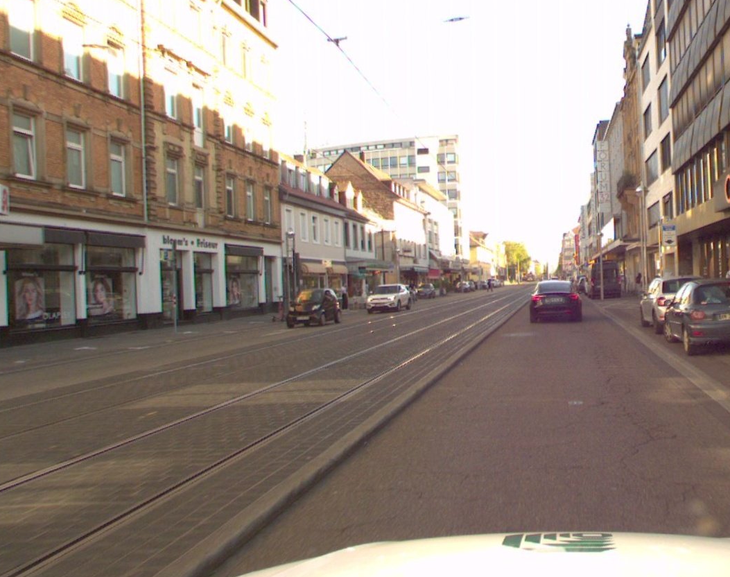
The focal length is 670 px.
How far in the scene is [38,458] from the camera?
23.2 ft

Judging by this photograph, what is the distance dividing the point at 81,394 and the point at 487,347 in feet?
25.0

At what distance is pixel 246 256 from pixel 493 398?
32.2 meters

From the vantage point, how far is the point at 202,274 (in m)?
36.3

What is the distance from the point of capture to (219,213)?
1429 inches

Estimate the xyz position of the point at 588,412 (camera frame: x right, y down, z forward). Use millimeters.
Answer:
(2571, 1419, 7379)

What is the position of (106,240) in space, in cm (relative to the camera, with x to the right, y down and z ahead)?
(-894, -177, 2841)

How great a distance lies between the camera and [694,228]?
21.0 m

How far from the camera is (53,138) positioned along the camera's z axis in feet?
86.3

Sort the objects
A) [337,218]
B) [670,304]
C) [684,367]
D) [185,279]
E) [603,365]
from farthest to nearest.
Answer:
[337,218] > [185,279] > [670,304] > [603,365] > [684,367]

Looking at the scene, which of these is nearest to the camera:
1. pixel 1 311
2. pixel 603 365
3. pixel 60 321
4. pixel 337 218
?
pixel 603 365

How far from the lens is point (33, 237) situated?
22857 millimetres

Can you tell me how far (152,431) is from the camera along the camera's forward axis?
797 cm

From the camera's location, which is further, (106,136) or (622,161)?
(622,161)

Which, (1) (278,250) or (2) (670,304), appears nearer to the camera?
(2) (670,304)

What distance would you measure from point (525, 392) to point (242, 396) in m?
3.98

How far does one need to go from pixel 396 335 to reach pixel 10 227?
11.1m

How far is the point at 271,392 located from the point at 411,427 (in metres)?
3.48

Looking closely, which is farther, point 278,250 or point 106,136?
point 278,250

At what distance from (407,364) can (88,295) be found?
805 inches

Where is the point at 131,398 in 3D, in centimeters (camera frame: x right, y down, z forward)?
(-308, 153, 1083)

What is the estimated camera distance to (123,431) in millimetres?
8150

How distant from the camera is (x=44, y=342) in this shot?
25725 mm
